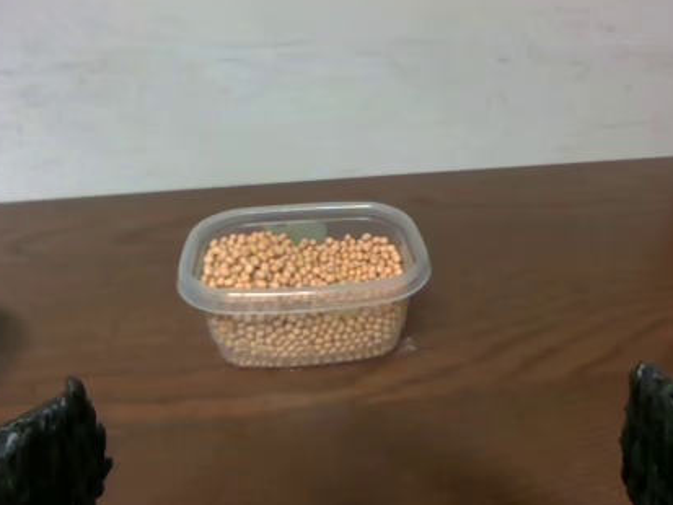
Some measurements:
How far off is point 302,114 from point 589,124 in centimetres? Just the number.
36.4
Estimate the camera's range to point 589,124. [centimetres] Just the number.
65.7
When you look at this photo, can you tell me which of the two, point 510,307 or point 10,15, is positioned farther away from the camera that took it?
point 10,15
